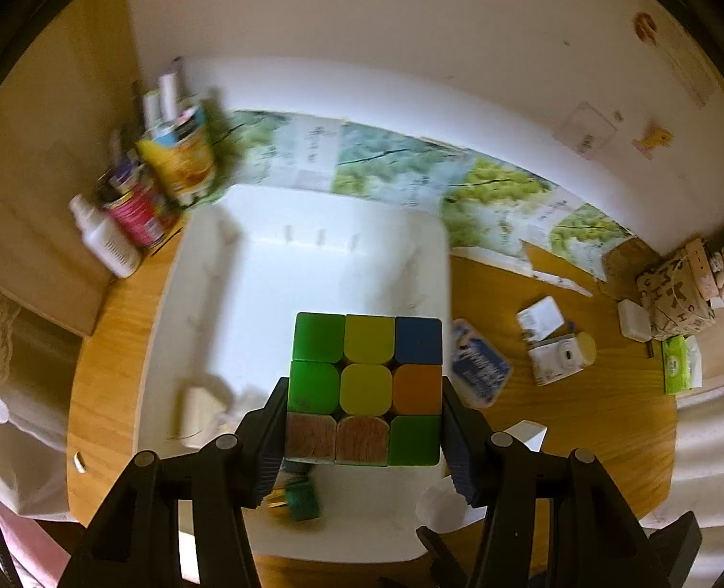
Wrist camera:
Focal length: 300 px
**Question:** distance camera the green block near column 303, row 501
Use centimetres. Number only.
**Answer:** 20.2

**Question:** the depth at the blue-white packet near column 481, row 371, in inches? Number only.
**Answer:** 11.0

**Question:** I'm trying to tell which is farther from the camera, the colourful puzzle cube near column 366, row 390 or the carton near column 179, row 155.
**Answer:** carton

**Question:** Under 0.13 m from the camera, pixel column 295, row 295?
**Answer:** No.

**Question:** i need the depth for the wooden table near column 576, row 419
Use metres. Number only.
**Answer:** 0.309

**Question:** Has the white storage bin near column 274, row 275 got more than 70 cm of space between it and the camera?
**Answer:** No.

